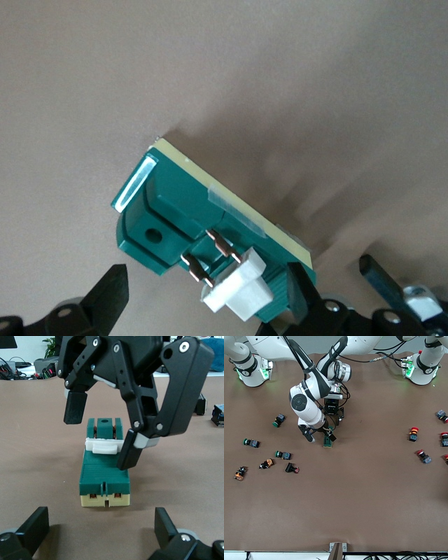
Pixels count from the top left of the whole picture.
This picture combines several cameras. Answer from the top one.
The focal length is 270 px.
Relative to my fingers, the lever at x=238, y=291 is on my right.
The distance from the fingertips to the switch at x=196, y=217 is 0.051 metres.
